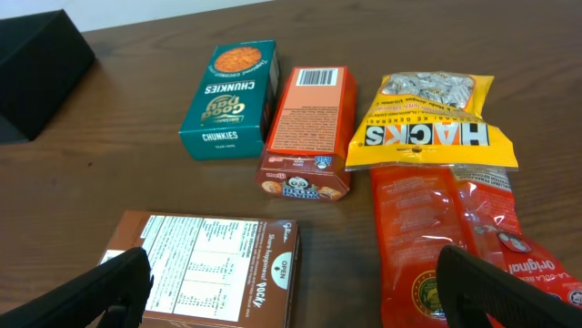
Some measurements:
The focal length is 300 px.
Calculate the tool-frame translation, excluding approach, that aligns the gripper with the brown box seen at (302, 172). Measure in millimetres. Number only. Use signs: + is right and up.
(10, -32)

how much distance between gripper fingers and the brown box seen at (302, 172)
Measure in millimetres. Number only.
141

